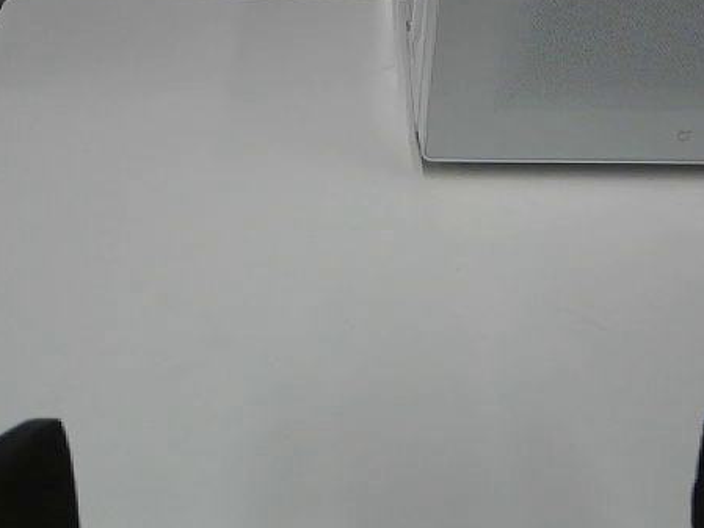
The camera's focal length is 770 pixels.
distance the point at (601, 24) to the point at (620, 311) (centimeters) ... 16.7
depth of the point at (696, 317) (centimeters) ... 44.4
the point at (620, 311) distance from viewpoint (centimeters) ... 44.9
